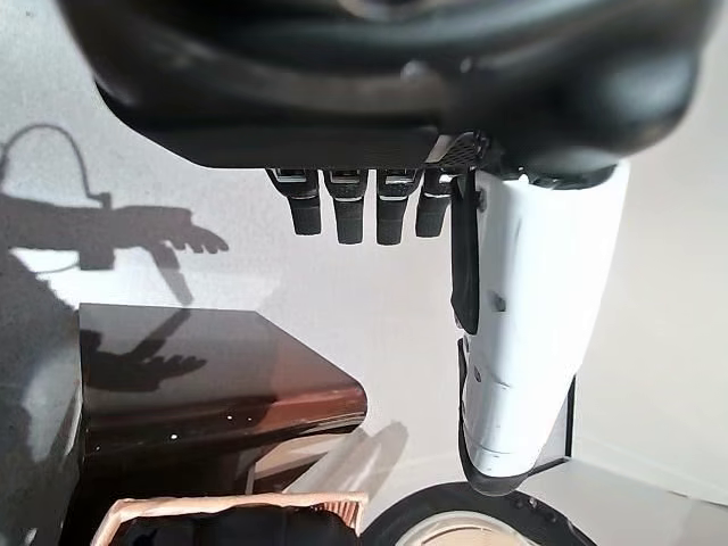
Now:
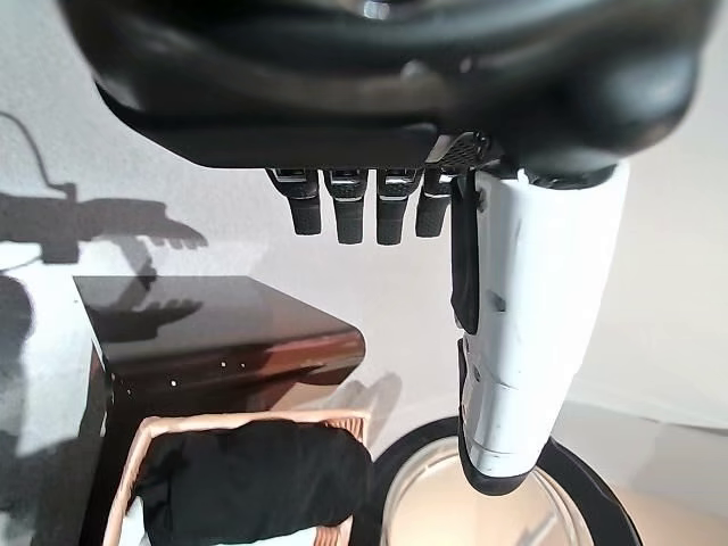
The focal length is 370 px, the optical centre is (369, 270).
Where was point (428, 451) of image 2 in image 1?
[428, 524]
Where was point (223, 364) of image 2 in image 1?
[217, 418]
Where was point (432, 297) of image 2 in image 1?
[444, 343]
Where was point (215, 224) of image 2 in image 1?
[229, 258]
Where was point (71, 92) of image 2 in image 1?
hidden
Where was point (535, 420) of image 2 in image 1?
on the gripper
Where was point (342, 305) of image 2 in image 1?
[351, 347]
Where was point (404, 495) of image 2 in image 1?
out of view
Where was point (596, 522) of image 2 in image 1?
out of view
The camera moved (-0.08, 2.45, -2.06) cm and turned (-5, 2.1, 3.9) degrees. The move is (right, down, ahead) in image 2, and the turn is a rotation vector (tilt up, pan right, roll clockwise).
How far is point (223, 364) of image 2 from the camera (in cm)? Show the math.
Same point in image 1: (217, 418)
Lens distortion: small
Corrected for the turn = (217, 418) rotated by (5, -2.1, -3.9) degrees = (215, 394)
Shift in y = 394 - 364 = 30 px
Pixels from centre = 394 - 270 = 124 px
Depth = (focal length * move down - pixels from centre * move ahead) / shift = (370 * 2.45 - 124 * (-2.06)) / 30 = (906.5 - (-255.44)) / 30 = 1161.94 / 30 = 38.7 cm
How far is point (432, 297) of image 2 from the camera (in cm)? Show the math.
Same point in image 1: (444, 343)
Lens distortion: small
Corrected for the turn = (444, 343) rotated by (5, -2.1, -3.9) degrees = (433, 305)
Shift in y = 305 - 297 = 8 px, too small to triangulate
Estimated depth ≈ 122.1 cm
